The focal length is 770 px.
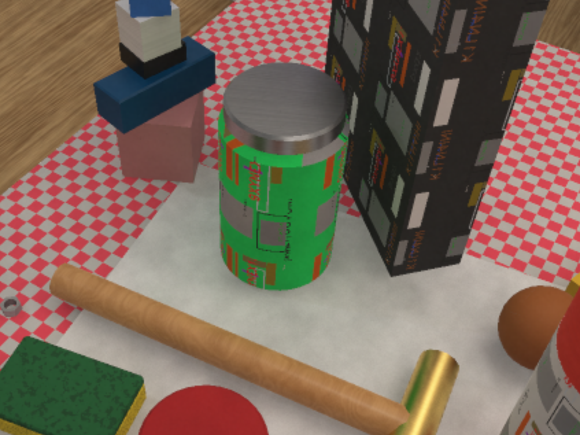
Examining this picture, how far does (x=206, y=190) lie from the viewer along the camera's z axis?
627 mm

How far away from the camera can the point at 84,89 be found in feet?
7.10

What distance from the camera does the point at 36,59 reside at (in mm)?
2249

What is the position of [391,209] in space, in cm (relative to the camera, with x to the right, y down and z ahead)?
(7.2, -0.6, 54.9)

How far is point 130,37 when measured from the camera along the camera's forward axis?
0.56 m

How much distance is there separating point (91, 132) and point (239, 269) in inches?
8.49

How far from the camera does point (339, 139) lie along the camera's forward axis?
0.48 metres

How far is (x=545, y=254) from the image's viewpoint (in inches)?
23.69

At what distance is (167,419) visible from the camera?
38.0 cm

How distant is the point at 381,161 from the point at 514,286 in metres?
0.14

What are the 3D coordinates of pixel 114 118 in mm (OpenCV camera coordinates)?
(-132, -74, 574)

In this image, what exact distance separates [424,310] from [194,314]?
16.5cm

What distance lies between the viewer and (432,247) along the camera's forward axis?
1.841 ft

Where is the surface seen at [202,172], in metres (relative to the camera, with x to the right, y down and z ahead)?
(-0.074, -0.038, 0.641)

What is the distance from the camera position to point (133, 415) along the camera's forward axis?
0.48 metres

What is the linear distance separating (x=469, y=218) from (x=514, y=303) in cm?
7.2
